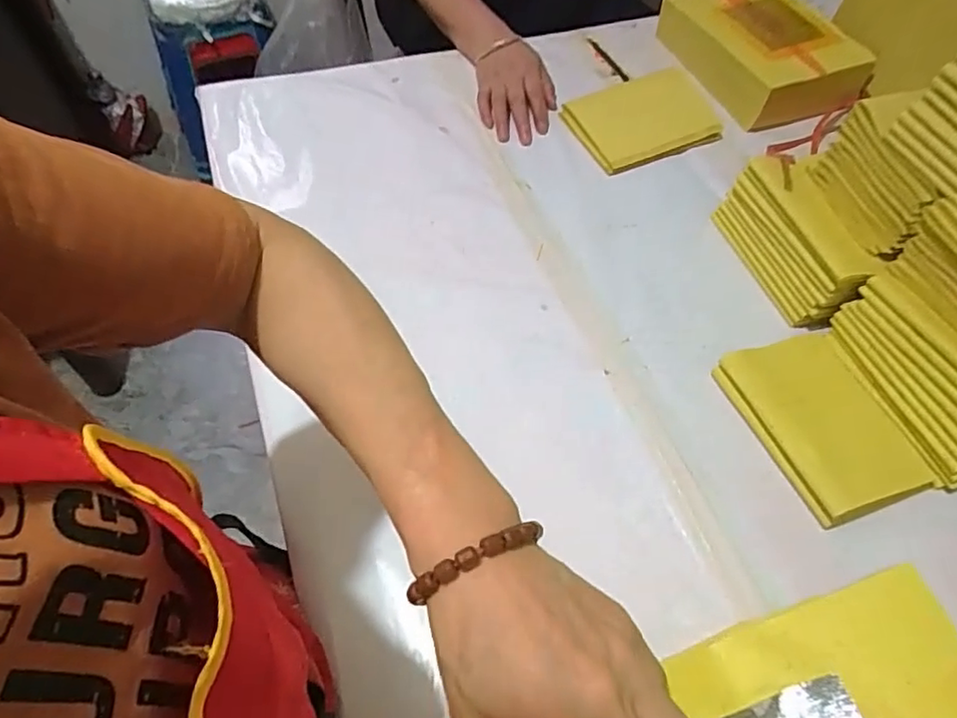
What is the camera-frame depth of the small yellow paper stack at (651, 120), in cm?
74.2
